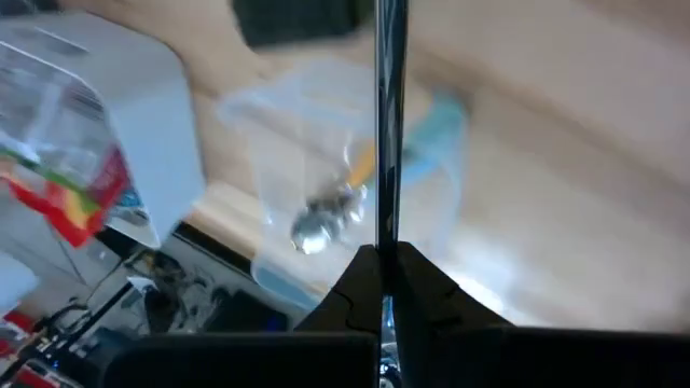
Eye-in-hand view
Relative to the camera, point [307, 33] sits at a depth of 14 cm.
The camera sees point [305, 181] at a depth of 32 cm.
Between point [415, 254] and point [366, 216], the one closer to the camera is point [415, 254].
Of point [469, 66] and point [311, 274], the camera is closer to point [469, 66].
Measured from the camera, point [285, 100] is 27 cm away.
